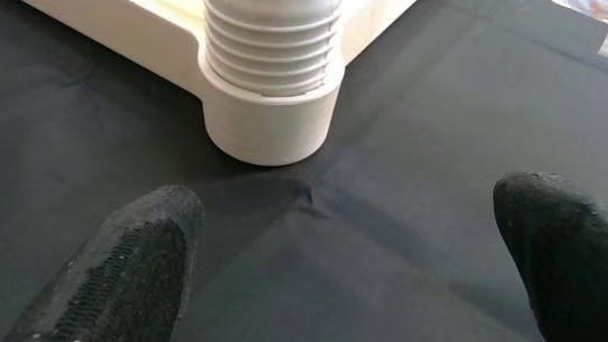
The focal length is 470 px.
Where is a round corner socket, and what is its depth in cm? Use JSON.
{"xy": [263, 130], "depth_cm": 18.6}
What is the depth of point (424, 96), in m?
0.26
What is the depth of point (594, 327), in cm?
7.1
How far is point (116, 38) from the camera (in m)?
0.23
